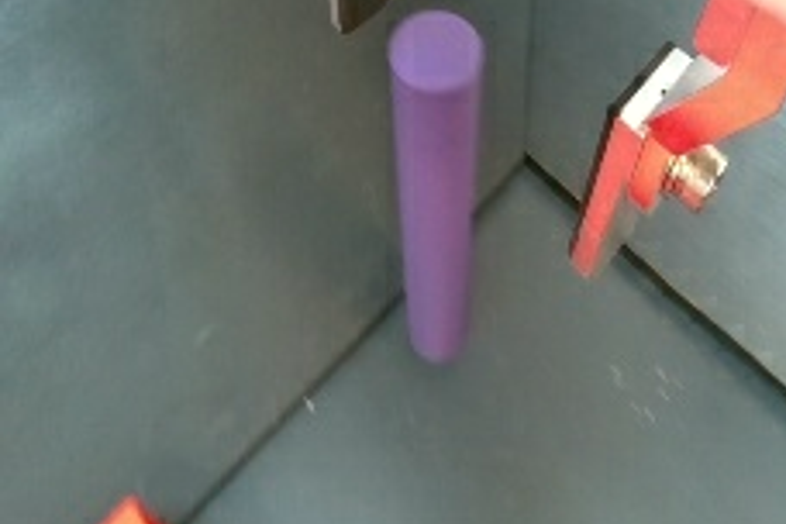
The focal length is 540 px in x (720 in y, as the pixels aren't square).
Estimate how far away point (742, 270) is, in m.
0.29
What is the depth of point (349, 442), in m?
0.28
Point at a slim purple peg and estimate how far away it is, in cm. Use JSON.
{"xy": [436, 60], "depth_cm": 18.6}
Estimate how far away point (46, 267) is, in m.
0.22
